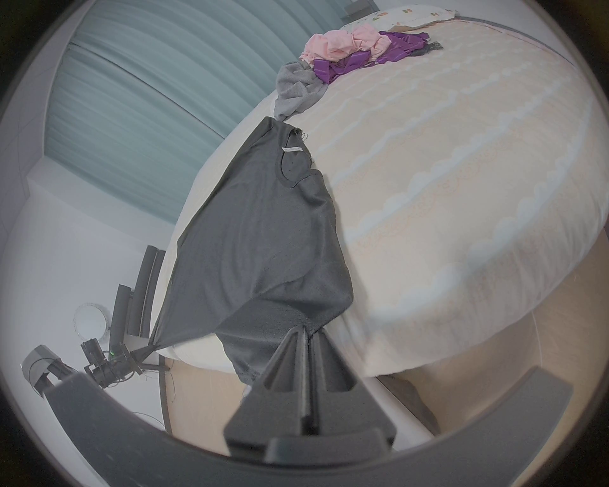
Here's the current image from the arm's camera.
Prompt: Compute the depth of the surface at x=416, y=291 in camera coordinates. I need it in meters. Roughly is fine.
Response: 0.10 m

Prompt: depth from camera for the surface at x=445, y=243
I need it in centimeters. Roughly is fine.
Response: 10 cm

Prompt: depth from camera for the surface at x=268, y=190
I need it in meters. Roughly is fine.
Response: 0.25 m

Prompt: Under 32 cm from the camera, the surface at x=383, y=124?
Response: yes

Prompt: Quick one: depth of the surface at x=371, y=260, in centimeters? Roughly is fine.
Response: 13 cm

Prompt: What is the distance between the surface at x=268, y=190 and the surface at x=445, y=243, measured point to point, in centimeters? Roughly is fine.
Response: 24 cm

